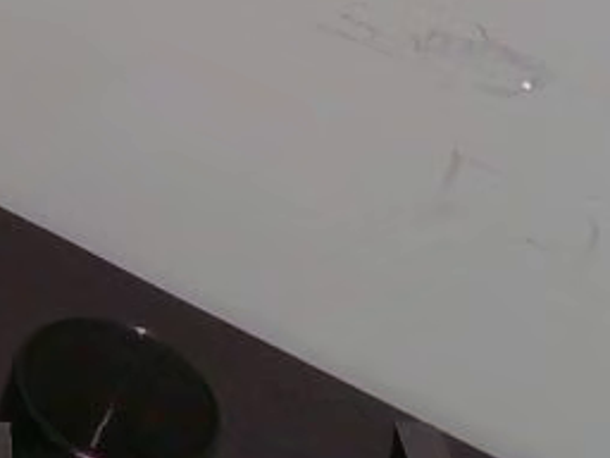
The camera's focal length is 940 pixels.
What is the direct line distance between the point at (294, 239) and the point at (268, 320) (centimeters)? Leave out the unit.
4.5
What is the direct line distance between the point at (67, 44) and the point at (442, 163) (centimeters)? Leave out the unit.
17.6
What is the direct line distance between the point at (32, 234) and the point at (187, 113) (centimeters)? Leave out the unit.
9.5
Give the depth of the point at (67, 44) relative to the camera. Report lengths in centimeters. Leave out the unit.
41.7
